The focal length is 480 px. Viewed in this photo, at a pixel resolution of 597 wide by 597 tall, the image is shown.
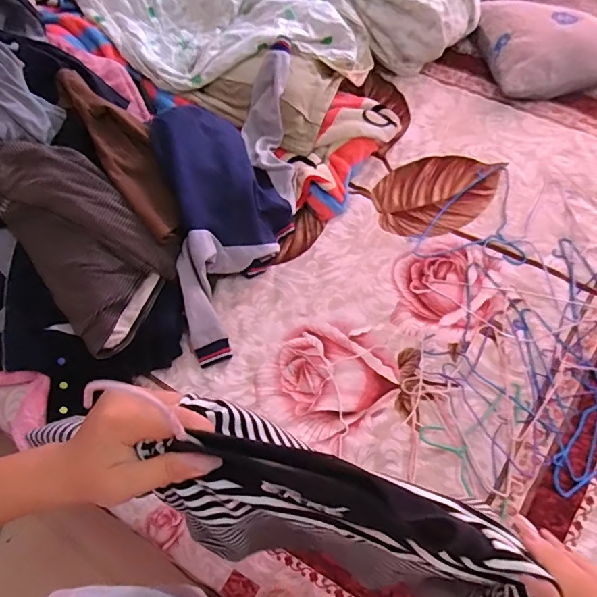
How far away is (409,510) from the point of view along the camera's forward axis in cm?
26.6

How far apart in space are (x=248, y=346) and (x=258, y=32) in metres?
0.874

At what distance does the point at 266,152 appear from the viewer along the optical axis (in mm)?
1256

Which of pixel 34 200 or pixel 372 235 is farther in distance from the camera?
pixel 372 235

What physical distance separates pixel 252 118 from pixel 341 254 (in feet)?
1.377

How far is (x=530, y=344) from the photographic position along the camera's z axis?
3.746 ft

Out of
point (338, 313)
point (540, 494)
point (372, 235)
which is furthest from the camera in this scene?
point (372, 235)

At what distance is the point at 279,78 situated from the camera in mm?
1294

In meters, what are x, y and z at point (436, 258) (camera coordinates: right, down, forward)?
(0.326, -0.087, 1.241)

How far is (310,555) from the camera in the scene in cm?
87.3

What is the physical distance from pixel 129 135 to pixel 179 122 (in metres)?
0.125

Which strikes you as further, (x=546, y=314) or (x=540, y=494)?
(x=546, y=314)

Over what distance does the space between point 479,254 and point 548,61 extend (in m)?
0.659

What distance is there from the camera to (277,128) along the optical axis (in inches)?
51.05

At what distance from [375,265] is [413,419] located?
392mm

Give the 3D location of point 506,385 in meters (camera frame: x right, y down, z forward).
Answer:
(0.441, 0.194, 1.087)

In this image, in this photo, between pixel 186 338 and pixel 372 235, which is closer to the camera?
pixel 186 338

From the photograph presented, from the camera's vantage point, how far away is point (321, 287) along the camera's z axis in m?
1.181

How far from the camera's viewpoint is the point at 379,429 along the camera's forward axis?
1.008 m

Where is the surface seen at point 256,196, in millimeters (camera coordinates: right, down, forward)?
(-104, -229, 1148)

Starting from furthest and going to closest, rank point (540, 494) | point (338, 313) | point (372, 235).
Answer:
point (372, 235)
point (338, 313)
point (540, 494)

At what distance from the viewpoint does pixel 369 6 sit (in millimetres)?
1487

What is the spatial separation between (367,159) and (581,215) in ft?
1.809
